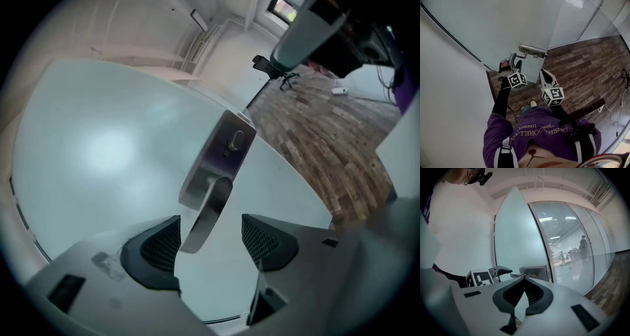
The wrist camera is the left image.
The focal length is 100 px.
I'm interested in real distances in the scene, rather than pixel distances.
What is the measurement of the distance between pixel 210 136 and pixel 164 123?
3.12 inches

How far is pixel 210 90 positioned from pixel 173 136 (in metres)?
3.566

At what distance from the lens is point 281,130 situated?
146.8cm

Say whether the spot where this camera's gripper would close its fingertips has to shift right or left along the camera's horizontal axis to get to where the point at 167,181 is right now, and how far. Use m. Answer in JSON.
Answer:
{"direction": "left", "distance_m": 0.077}

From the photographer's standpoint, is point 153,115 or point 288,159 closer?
point 153,115

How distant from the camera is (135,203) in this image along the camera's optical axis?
137 millimetres

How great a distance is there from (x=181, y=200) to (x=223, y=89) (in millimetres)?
4206

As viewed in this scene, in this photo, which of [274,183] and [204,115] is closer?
[204,115]

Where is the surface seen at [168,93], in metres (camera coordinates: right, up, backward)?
(-0.076, 0.133, -0.143)

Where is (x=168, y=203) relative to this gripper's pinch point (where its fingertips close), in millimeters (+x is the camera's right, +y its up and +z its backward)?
(-78, -4, -41)

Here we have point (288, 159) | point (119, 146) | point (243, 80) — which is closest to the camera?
point (119, 146)

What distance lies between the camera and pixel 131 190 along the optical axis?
0.135 m

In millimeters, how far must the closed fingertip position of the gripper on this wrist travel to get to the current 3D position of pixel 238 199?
90

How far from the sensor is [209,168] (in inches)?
6.30

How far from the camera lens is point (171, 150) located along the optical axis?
0.494 feet

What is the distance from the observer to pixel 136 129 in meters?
0.133

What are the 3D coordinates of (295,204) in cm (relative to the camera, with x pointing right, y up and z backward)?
(27.0, -11.7, -24.9)

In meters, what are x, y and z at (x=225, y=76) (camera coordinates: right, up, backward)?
(0.558, 3.408, -2.892)

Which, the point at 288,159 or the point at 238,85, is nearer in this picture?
the point at 288,159

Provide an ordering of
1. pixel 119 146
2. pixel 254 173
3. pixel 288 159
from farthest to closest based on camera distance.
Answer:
pixel 288 159
pixel 254 173
pixel 119 146

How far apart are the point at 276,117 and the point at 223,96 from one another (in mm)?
2172

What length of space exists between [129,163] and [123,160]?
13mm

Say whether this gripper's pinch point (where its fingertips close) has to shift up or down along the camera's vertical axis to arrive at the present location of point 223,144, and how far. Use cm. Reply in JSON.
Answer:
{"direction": "up", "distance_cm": 9.5}

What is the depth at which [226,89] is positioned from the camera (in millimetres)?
3100

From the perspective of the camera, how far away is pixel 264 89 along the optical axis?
3090mm

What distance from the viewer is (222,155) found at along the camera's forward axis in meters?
0.166

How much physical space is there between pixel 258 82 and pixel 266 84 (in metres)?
0.770
